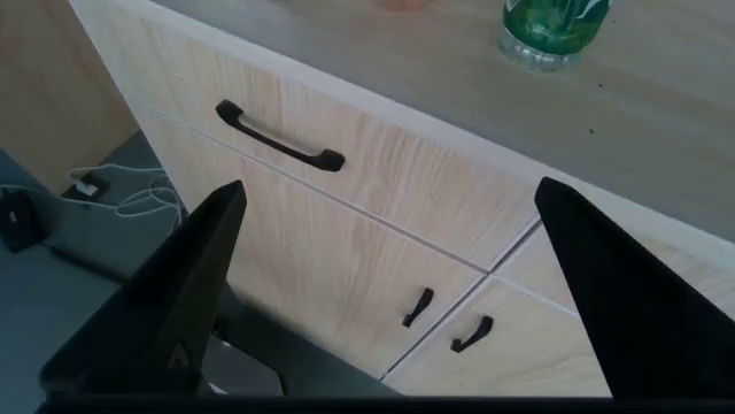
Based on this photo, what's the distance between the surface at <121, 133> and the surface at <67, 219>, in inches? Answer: Looks like 14.3 in.
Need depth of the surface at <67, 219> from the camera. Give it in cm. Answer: Roughly 121.5 cm from the viewpoint.
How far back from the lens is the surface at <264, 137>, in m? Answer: The depth is 0.314 m.
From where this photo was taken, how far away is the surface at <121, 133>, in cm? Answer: 139.1 cm or so.
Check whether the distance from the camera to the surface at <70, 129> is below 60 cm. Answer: No
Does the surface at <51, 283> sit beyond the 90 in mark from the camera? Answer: No
